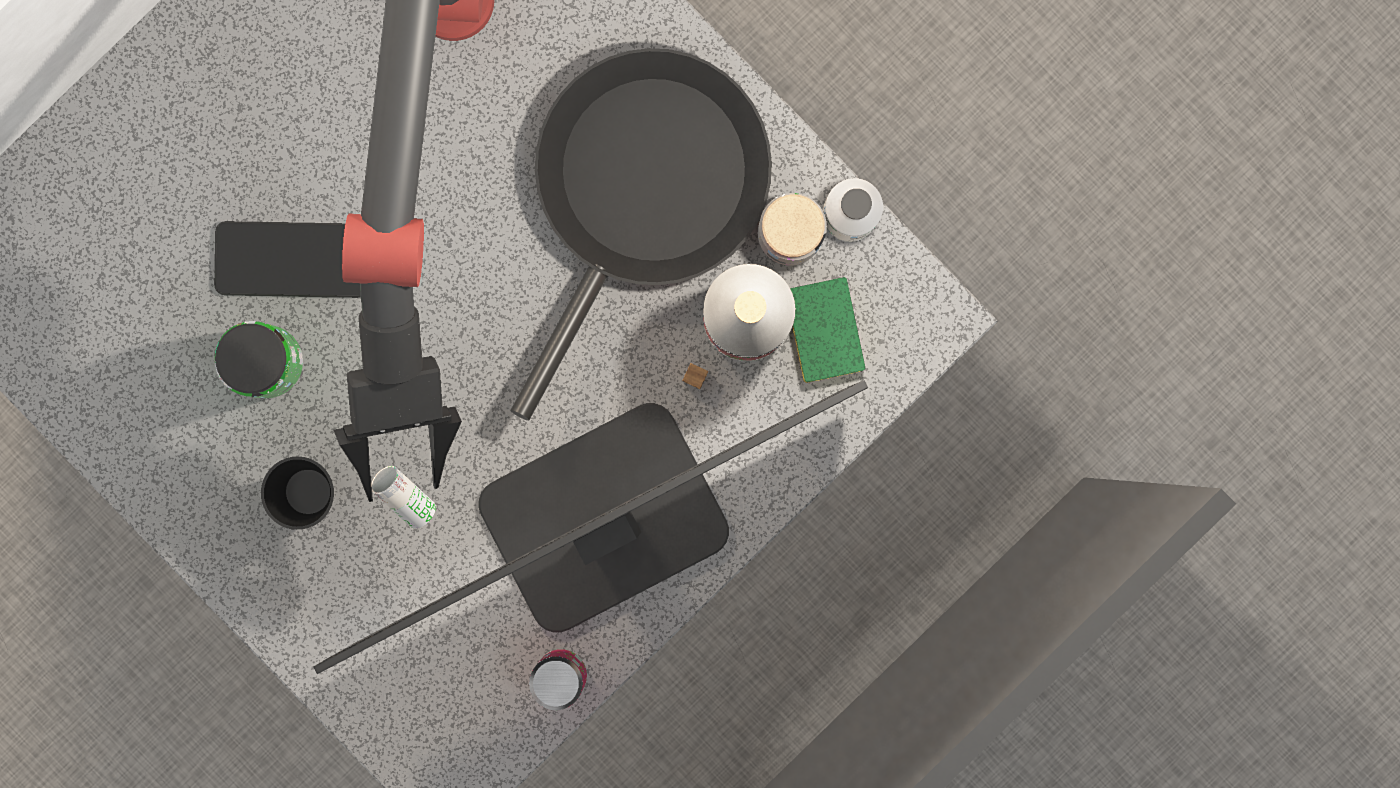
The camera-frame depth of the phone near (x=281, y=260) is three hundred seventy-three centimetres.
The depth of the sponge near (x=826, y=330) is three hundred seventy centimetres.
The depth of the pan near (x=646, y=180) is three hundred seventy-four centimetres.
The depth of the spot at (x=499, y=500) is three hundred seventy-three centimetres.
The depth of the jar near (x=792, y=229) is three hundred sixty-one centimetres.
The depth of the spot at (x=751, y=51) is four hundred sixty centimetres.
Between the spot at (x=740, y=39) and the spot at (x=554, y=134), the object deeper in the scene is the spot at (x=740, y=39).
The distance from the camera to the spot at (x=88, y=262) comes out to three hundred seventy-four centimetres.
